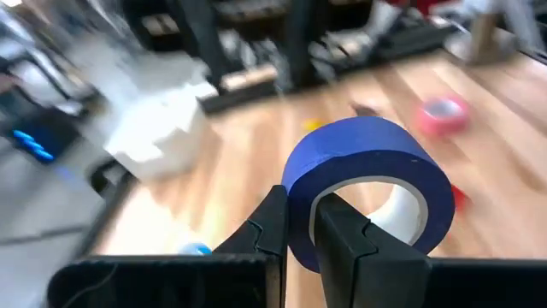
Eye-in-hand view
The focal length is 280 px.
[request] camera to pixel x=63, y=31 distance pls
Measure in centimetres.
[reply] Around 422.8 centimetres
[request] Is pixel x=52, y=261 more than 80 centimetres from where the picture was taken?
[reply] Yes
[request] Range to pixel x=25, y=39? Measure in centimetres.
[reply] Around 343.9 centimetres
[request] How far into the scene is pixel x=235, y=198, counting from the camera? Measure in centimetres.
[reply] Around 41.4 centimetres
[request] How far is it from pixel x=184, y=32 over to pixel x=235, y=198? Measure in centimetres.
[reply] Around 26.1 centimetres
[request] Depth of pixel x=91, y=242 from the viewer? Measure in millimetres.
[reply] Around 425 millimetres
